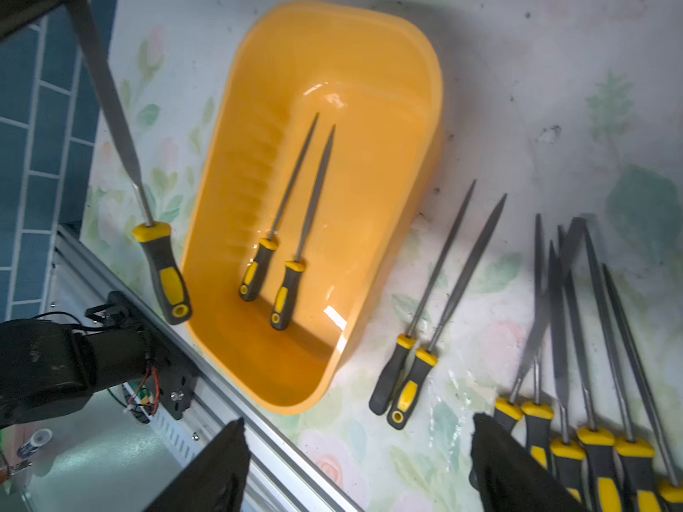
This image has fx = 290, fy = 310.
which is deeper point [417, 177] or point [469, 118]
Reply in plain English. Point [469, 118] is deeper.
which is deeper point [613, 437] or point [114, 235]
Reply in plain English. Point [114, 235] is deeper.
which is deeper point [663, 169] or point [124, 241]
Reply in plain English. Point [124, 241] is deeper.
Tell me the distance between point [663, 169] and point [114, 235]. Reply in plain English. It's about 22.6 inches.
